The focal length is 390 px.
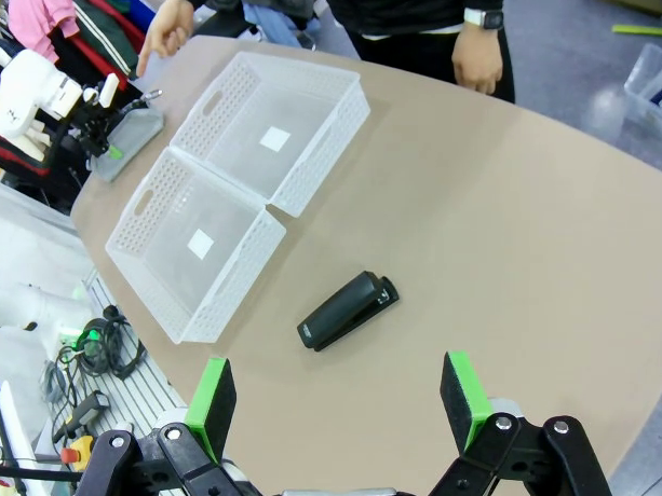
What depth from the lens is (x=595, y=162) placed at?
0.39 m

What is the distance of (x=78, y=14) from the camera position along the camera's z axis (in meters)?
1.28

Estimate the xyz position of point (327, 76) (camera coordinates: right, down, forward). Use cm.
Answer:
(-0.5, -24.9, 53.1)

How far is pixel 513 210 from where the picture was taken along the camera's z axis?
41.4 centimetres

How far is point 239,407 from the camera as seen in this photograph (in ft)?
1.58

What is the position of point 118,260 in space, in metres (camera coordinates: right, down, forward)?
(-0.358, 0.020, 0.595)

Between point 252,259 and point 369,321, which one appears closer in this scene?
point 369,321

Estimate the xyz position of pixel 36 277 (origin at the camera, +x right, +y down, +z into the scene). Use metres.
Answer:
(-1.582, 0.153, 1.686)

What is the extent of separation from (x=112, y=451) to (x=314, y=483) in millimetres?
396

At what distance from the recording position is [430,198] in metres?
0.47

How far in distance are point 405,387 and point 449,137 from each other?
315 mm

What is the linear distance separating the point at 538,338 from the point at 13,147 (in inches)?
92.65

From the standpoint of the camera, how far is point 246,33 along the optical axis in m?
2.19

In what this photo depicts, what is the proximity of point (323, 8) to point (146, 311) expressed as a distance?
233.5 centimetres

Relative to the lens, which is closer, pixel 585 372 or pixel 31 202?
pixel 585 372

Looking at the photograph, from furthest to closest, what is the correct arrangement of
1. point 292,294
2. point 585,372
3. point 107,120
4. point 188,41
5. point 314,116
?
point 188,41
point 107,120
point 314,116
point 292,294
point 585,372

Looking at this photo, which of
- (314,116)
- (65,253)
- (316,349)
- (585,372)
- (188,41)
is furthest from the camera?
(65,253)

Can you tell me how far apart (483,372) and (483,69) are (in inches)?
17.22

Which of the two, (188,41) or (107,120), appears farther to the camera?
(188,41)

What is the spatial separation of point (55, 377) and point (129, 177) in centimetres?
65.6

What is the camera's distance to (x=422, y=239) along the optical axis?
453mm

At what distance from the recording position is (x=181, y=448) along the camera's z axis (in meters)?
0.09

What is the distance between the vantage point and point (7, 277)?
153.1 centimetres
